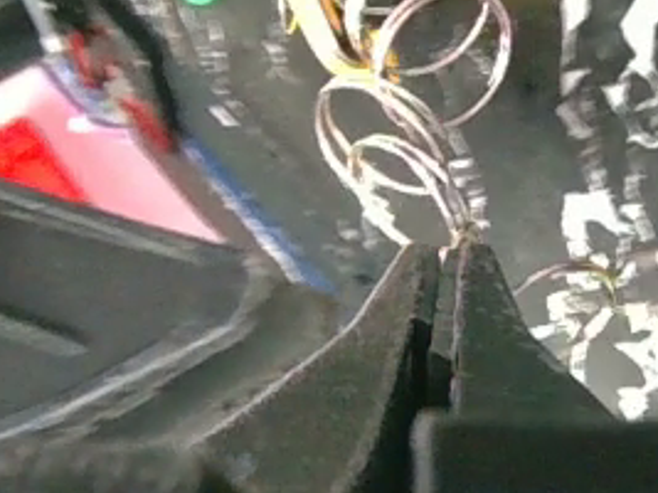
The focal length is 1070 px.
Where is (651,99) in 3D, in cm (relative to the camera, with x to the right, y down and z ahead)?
(5.4, -2.4, 17.1)

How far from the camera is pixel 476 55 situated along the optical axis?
211 millimetres

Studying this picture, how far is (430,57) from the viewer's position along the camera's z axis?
0.743ft

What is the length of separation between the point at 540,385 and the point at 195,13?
27.7 cm

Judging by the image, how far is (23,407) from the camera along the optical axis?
0.656ft

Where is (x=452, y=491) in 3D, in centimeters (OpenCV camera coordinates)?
(0.4, 0.8, 3.4)

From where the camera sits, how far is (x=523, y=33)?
19.3 centimetres

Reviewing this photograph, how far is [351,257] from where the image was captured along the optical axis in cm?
36.1

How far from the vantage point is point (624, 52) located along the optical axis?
0.170 metres

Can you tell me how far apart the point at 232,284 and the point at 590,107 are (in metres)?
0.070

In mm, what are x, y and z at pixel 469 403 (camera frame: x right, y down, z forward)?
(12, 13, 88)

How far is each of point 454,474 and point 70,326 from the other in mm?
175

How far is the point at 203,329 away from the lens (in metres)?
0.188

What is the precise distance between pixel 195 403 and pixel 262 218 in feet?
0.717

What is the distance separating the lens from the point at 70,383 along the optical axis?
0.197 metres

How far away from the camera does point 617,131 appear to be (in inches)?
7.28
